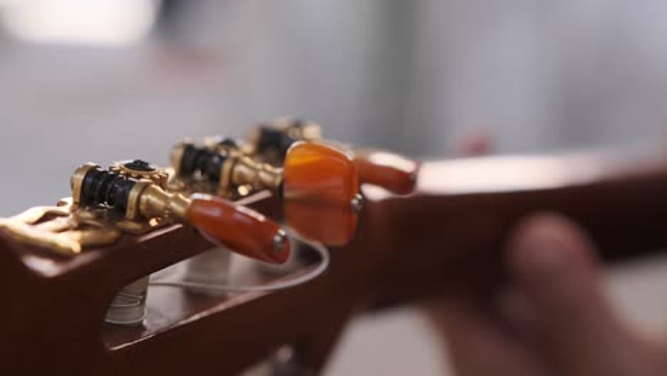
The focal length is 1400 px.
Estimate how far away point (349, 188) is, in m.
0.284
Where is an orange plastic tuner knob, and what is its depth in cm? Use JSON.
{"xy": [238, 228], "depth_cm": 25.6}
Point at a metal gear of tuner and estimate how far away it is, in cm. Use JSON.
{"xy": [141, 171], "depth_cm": 27.7}
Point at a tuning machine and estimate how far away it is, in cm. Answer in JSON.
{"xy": [364, 158], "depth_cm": 31.7}
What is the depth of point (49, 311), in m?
0.254
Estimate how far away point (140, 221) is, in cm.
27.2
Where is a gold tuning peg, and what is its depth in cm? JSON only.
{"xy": [180, 210], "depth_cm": 26.4}
